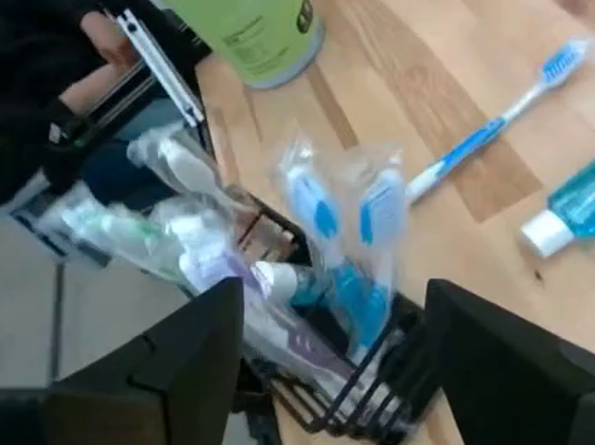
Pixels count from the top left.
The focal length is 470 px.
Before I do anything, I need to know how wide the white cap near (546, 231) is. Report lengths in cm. It's about 2.2 cm across.
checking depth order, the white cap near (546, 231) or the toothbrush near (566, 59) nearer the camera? It looks like the white cap is nearer.
